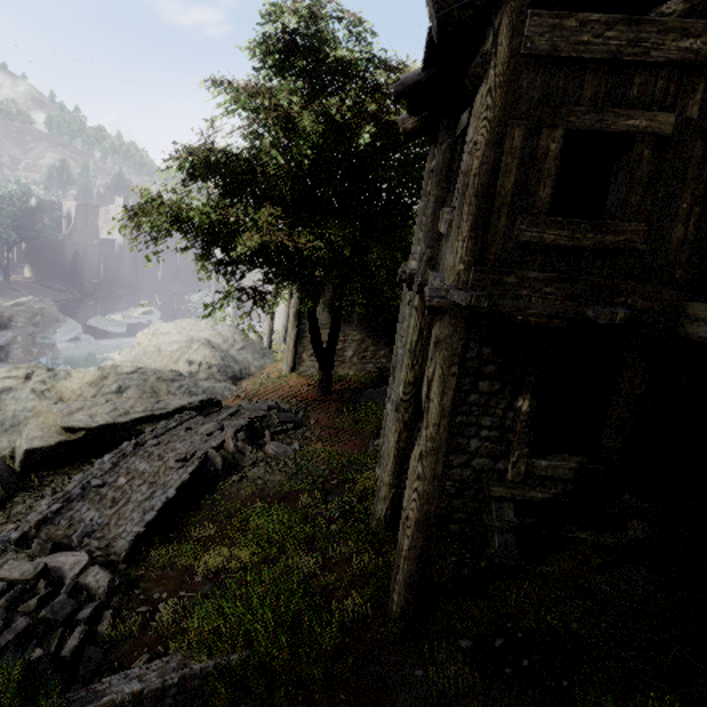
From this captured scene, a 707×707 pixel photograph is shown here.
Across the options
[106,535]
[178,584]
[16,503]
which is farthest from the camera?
[16,503]

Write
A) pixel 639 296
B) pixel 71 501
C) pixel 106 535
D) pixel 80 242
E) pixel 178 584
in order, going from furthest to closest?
pixel 80 242, pixel 71 501, pixel 106 535, pixel 178 584, pixel 639 296

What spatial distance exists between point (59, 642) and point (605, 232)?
7956 mm

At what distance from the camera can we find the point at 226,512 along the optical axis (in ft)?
33.3

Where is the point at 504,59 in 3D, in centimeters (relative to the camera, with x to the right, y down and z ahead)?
(159, -310, 527)

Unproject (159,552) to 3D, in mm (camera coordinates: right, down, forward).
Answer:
(-3234, 3284, 8599)

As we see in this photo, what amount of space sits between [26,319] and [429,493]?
40850 millimetres

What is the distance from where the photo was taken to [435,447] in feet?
20.1

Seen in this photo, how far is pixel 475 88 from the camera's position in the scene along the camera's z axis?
639 cm

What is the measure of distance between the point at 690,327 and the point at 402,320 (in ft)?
19.6

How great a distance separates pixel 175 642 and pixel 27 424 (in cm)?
960

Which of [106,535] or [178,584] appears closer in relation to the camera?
[178,584]

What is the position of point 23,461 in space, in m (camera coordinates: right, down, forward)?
(-7.85, 2.54, 12.00)

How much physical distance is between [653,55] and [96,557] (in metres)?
10.3

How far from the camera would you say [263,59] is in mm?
14303

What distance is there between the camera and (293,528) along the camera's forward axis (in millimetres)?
8909

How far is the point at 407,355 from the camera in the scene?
828 cm

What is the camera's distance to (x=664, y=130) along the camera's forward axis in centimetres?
529

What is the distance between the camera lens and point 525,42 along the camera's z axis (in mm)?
5180

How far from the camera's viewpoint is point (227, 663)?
5.57 m

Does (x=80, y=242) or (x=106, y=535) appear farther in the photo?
(x=80, y=242)

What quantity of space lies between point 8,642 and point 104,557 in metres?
2.49

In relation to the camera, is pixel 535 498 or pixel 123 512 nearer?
pixel 535 498
